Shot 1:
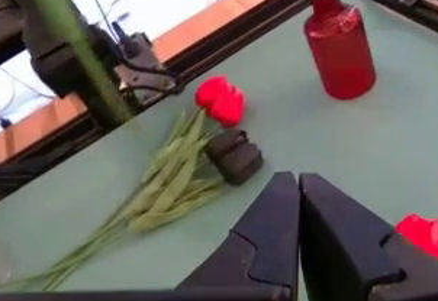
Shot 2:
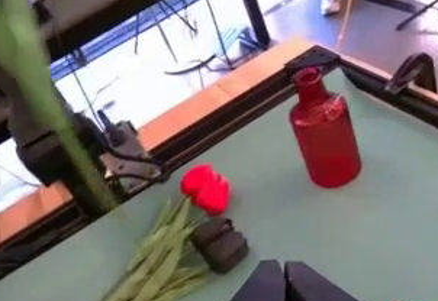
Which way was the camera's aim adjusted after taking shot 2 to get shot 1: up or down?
Down.
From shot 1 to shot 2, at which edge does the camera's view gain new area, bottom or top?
Top.
